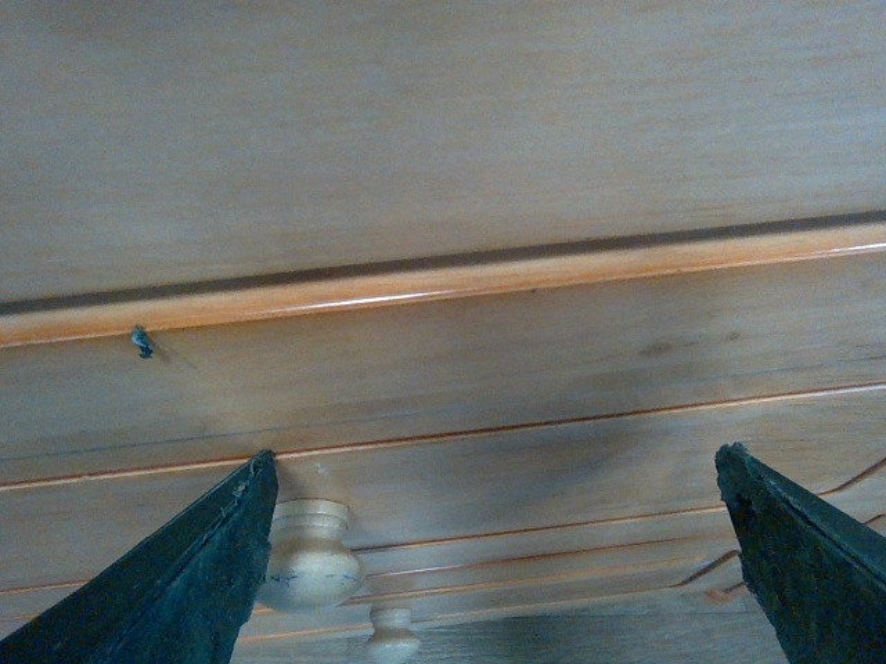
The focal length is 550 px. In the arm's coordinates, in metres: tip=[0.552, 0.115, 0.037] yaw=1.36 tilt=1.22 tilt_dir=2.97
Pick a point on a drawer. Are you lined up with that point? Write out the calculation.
Drawer: pixel (554, 472)
Going straight down, the gripper lands at: (486, 462)
Error right in the picture: about 0.013 m
Error up in the picture: about 0.005 m
Picture right, in the arm's axes = (cos(yaw), sin(yaw)) = (cos(1.36), sin(1.36)) = (0.209, 0.978)
Picture up, in the arm's axes = (-sin(yaw), cos(yaw)) = (-0.978, 0.209)
Move = error right * picture right + error up * picture up = 0.013 * (0.209, 0.978) + 0.005 * (-0.978, 0.209) = (-0.002, 0.014) m
Goal = tip + move = (0.552, 0.115) + (-0.002, 0.014) = (0.550, 0.129) m
Distance to move = sqrt((-0.002)^2 + 0.014^2) = 0.014 m
Lined up (within 0.02 m)? 0.014 < 0.02, so yes
